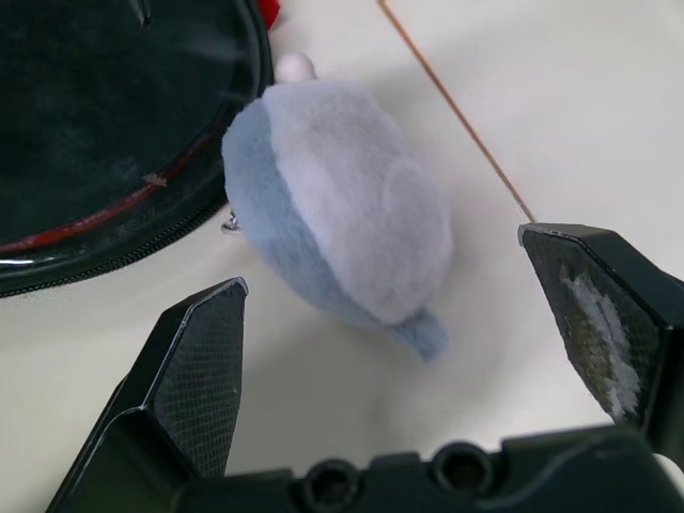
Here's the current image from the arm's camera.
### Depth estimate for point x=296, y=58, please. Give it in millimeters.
About 174 mm.

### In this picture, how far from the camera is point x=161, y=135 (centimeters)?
About 15.1 cm.

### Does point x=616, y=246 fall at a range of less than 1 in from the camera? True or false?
False.

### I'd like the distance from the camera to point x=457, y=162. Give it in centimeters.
About 20.0 cm.

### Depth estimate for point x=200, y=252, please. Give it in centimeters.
About 15.0 cm.

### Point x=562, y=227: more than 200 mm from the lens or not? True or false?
False.

